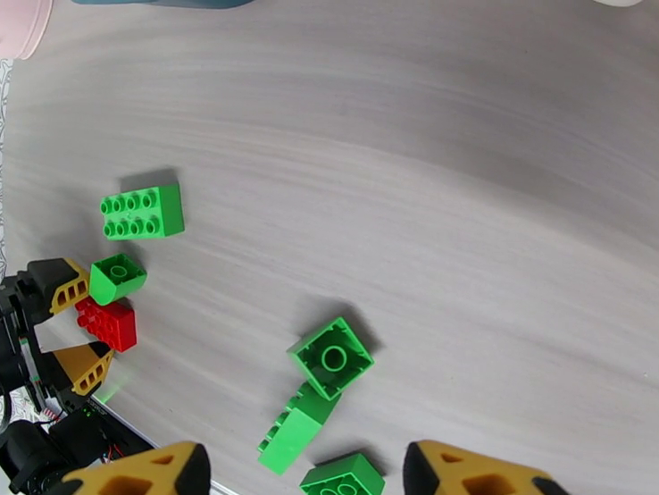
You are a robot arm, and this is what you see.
Which vertical line of a 3x3 composition grid lies farther from the long green brick at pixel <142, 213>: right or left? Right
Suppose the long green lego at pixel <346, 483> stays put and the long green brick at pixel <142, 213> gets nudged toward it. Seen from the camera, does the long green brick at pixel <142, 213> slide left or right? Right
